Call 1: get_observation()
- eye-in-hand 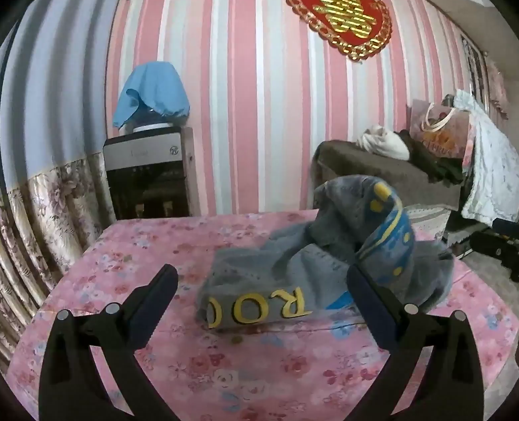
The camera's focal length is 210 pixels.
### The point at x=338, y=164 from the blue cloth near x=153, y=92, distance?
846 mm

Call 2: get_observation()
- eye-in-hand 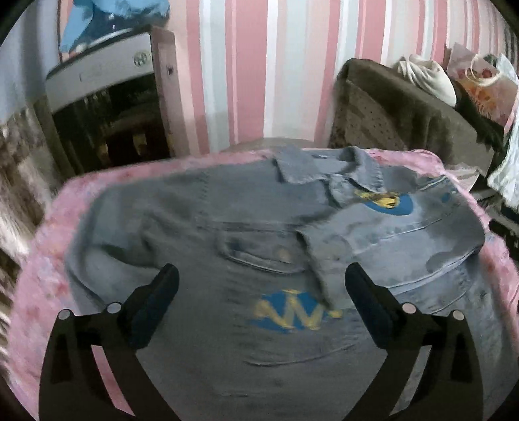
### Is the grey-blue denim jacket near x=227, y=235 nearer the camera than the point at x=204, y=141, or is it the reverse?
The grey-blue denim jacket near x=227, y=235

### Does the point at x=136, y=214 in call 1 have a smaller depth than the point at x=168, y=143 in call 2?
No

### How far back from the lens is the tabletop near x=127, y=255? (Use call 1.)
431 mm

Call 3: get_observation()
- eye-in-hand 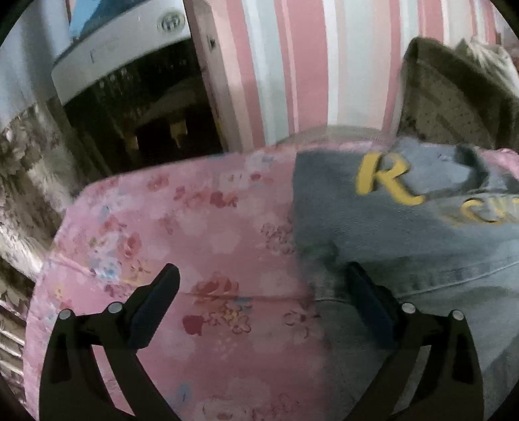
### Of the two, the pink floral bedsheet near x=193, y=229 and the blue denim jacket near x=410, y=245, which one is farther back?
The pink floral bedsheet

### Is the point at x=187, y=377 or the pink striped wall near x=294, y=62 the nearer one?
The point at x=187, y=377

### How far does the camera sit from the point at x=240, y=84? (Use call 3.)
576 mm

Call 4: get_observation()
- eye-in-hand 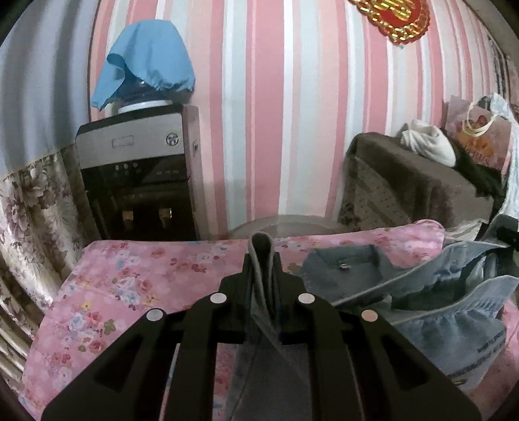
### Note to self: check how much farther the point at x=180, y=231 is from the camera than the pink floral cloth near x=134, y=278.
292 mm

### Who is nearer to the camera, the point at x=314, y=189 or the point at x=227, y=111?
The point at x=227, y=111

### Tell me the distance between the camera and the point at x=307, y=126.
787 mm

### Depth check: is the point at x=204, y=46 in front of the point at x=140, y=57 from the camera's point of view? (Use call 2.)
No

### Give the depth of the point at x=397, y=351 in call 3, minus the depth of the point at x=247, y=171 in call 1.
-1040 mm

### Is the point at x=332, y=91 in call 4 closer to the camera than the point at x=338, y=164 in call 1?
Yes

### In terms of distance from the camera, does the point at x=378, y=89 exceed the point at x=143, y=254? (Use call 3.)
Yes

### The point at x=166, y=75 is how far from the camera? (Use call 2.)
435 mm

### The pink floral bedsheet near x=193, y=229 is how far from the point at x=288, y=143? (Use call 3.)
606 mm

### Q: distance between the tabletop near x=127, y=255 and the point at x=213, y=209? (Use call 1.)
726 mm

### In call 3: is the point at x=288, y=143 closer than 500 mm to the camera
No

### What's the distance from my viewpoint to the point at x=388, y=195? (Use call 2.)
272 mm

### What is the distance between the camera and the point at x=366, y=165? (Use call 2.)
315 mm

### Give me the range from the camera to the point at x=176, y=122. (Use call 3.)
394 mm

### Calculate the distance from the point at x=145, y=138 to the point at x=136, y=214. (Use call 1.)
344 mm

